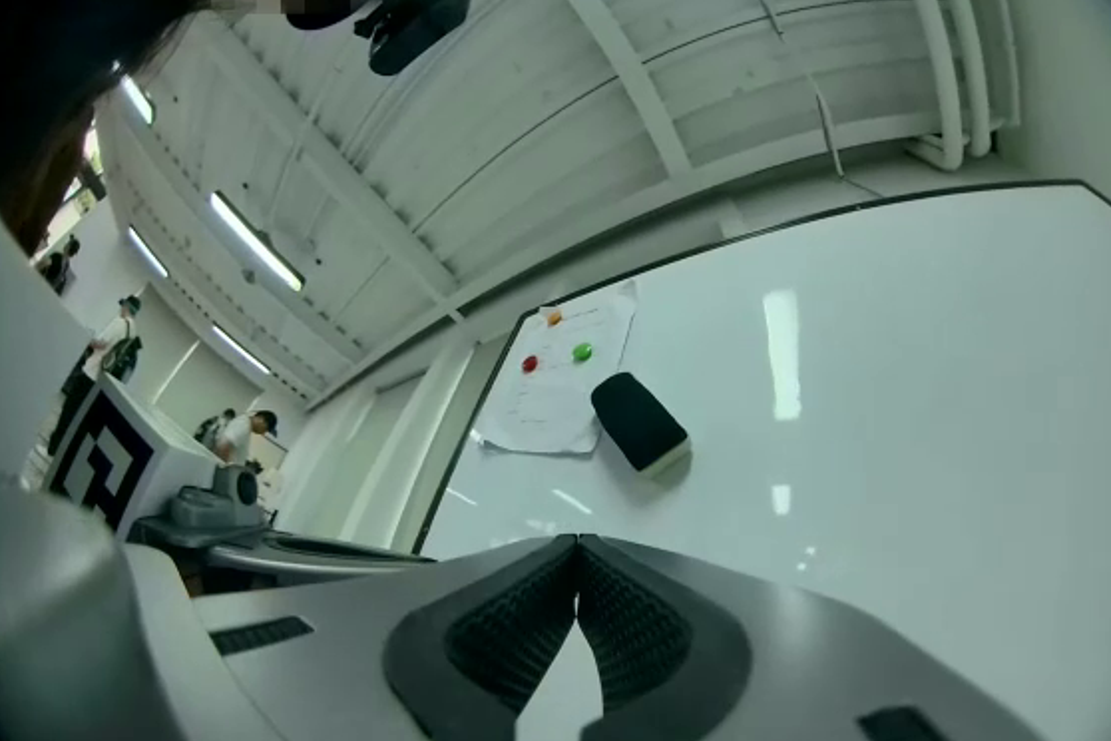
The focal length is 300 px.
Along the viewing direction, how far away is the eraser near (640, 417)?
25.9 cm.
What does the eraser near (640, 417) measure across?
5.4 cm.
